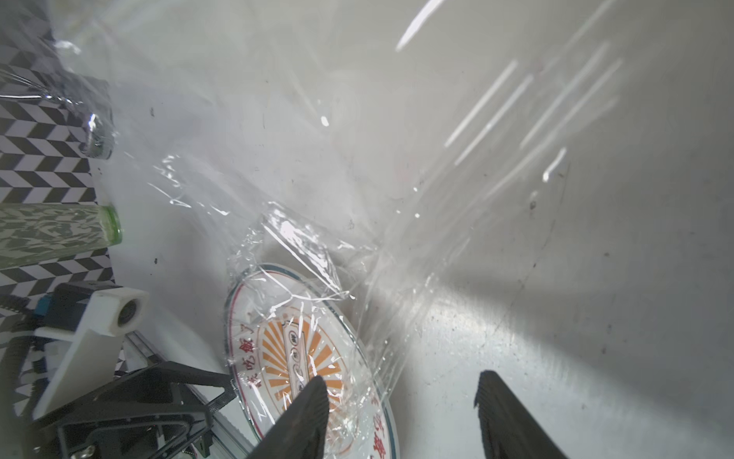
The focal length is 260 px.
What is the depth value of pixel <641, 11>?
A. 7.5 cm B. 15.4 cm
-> A.
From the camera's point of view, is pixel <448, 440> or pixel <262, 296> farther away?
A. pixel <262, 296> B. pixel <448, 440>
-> A.
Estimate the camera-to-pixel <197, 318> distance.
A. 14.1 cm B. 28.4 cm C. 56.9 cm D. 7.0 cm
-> B.
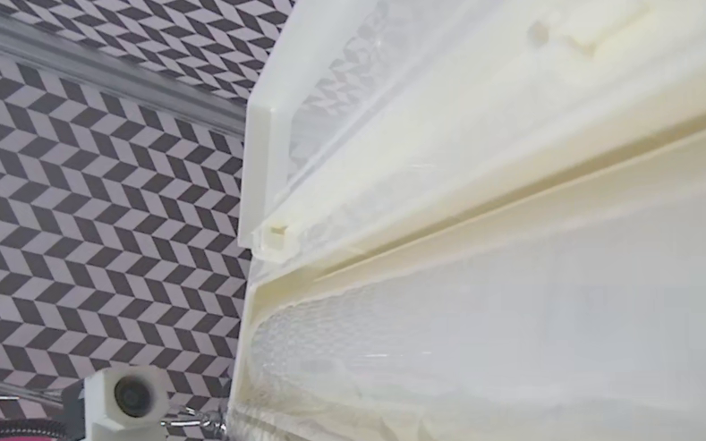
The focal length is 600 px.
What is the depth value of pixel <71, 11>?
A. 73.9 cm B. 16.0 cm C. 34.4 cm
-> A.
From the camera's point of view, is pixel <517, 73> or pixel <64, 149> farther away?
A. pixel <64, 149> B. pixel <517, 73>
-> A.
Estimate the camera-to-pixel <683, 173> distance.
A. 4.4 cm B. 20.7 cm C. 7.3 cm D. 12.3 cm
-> C.
